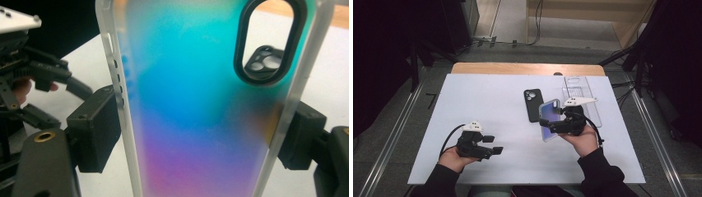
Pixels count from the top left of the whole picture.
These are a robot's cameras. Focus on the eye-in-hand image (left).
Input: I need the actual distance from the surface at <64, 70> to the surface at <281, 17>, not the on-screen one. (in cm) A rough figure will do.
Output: 39 centimeters
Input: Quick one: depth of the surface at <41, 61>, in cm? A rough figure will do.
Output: 24 centimeters
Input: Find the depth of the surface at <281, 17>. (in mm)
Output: 344 millimeters
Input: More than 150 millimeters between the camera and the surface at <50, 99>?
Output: yes
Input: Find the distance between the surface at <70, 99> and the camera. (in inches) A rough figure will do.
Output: 14 inches
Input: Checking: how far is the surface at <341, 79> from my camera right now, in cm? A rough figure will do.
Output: 24 centimeters
